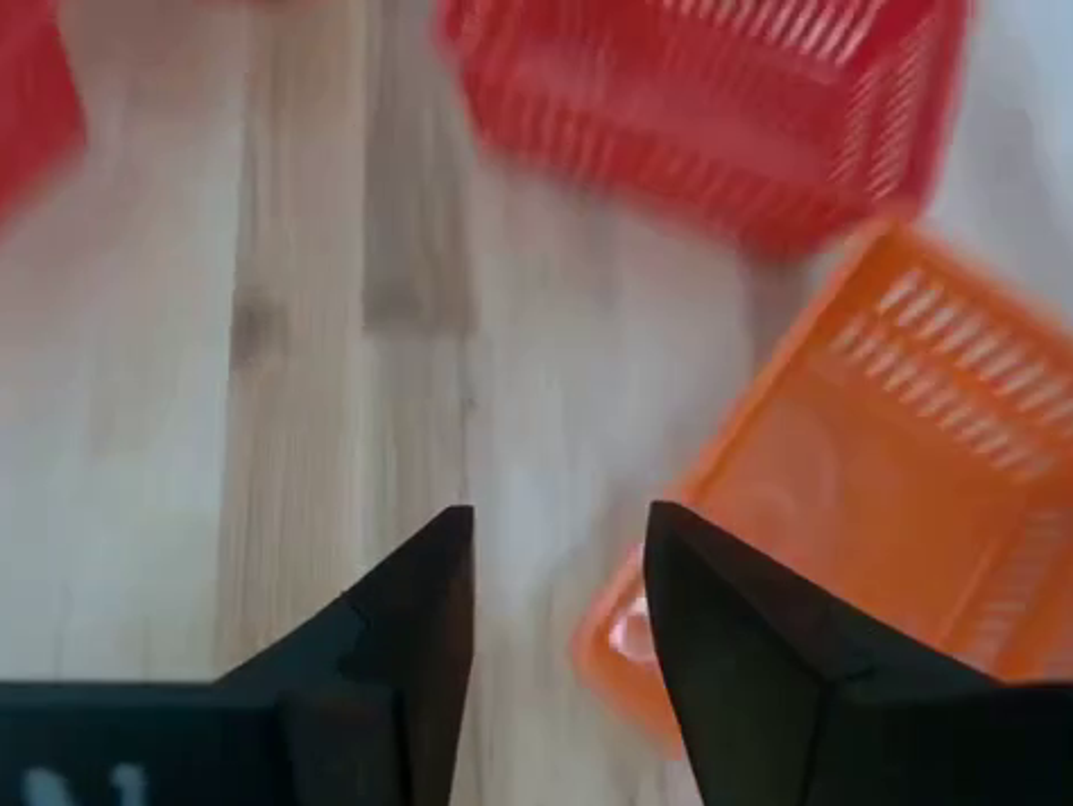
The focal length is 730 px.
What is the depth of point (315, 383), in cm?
24.3
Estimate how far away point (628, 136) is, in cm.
23.1
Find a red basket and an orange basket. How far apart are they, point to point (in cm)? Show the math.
Red basket: at (750, 112), depth ≈ 28.1 cm
Orange basket: at (951, 465), depth ≈ 24.7 cm
Difference in the image plane ≈ 14.6 cm
Depth difference = 28.1 − 24.7 = 3.4 cm
Straight-line distance = √(difference in the image plane² + depth difference²) = √(14.6² + 3.4²) = 15.0 cm
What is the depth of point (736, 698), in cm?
7.4
